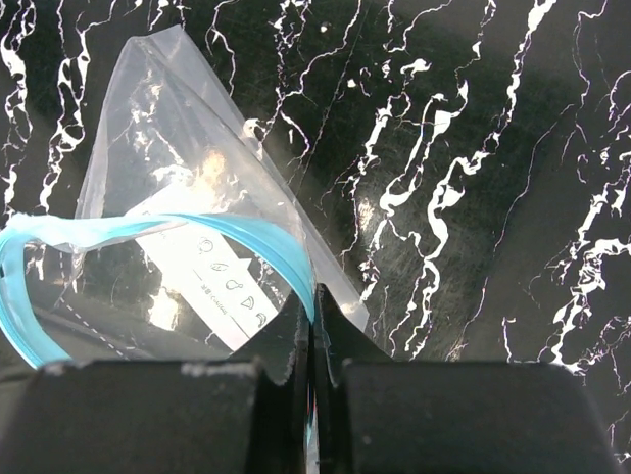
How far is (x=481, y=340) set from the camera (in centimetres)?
34.5

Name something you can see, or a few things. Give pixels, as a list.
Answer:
- clear zip-top bag [189,163]

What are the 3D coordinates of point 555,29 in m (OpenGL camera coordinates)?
(0.189, 0.163, -0.312)

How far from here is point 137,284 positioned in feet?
1.172

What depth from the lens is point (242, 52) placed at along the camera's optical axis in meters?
0.328

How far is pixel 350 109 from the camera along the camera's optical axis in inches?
12.93

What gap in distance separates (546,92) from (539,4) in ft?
0.221

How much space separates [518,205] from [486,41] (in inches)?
5.29

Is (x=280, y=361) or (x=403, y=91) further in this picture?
(x=403, y=91)

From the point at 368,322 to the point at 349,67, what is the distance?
0.702 feet

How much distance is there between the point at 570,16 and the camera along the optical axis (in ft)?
1.017

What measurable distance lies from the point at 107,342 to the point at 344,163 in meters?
0.270

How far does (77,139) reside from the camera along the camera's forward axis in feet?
1.132

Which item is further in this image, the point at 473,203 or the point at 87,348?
the point at 87,348

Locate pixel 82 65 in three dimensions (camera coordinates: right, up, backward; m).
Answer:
(-0.199, 0.146, -0.337)

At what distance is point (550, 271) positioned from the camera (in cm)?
33.4

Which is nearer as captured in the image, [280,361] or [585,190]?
[280,361]

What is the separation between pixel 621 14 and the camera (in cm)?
30.8
